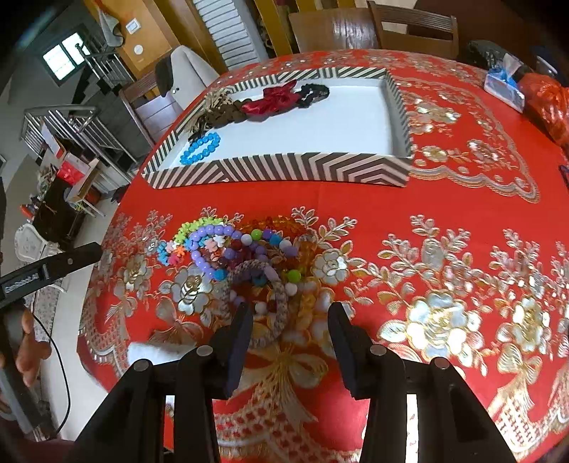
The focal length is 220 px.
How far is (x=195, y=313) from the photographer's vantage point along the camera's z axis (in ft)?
0.576

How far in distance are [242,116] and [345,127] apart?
157 mm

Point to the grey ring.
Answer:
(277, 285)

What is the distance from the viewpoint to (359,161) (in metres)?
0.157

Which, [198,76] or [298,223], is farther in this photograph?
[198,76]

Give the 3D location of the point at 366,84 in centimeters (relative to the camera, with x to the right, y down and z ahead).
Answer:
(12.4, -26.3, 25.2)

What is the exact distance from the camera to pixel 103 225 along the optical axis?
5.893ft

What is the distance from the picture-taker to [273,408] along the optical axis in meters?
0.127

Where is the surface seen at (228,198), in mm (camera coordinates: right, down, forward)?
(-61, -57, 221)

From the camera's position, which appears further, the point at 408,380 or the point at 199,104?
the point at 199,104

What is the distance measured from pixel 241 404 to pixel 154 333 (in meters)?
0.112

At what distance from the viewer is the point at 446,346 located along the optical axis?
11.2cm

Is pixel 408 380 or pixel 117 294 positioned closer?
pixel 408 380

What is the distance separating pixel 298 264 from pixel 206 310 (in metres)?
0.087

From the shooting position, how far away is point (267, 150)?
0.772ft

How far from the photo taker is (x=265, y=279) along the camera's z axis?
0.549 feet

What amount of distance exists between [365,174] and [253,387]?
19.1 centimetres

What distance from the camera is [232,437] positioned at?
12.2cm
